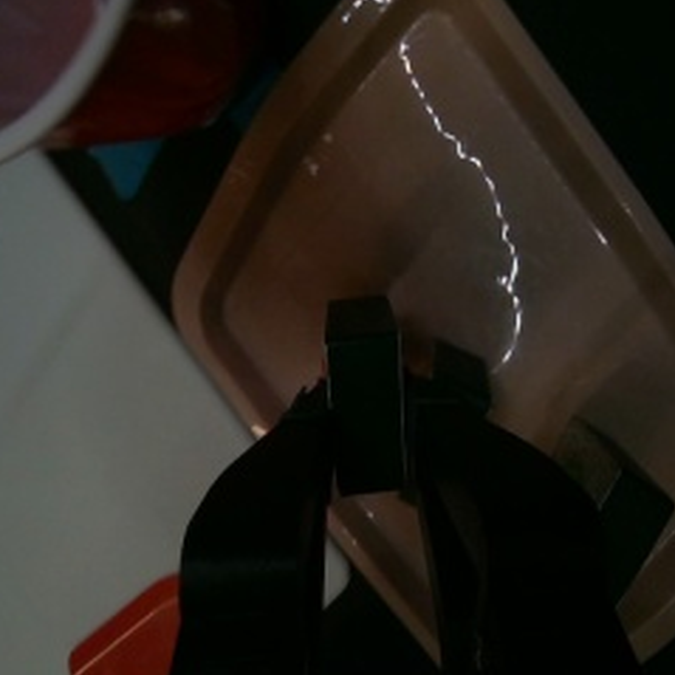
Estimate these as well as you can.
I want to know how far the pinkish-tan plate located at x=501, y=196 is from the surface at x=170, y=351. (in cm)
13.9
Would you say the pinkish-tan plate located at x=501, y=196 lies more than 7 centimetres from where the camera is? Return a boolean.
true
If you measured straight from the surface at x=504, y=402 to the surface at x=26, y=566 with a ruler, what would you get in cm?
22.9
